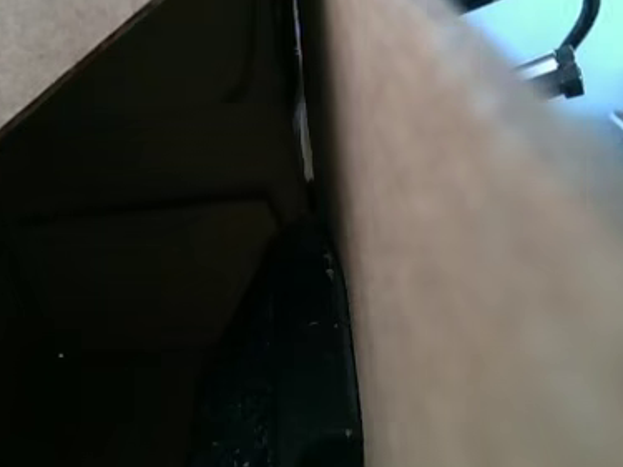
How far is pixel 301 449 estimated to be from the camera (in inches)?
2.50

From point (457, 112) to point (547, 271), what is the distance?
0.012 meters

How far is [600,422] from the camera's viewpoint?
0.035m

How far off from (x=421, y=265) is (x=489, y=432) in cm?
1.6

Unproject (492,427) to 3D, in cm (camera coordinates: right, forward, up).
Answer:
(1.1, 4.2, -1.2)

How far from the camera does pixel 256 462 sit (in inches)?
2.47

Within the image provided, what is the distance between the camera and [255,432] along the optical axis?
64 millimetres

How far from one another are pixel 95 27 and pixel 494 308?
0.036m

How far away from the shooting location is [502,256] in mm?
39

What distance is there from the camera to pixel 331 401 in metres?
0.064

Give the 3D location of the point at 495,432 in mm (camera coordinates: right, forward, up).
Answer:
(11, 41, -12)

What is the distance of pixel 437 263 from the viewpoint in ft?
0.165

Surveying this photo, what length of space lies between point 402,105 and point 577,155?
0.056 ft

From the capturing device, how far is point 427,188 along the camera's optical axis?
0.165ft

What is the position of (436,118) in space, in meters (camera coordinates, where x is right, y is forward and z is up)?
(0.009, 0.046, 0.008)

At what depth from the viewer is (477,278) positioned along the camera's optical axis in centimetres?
4.3
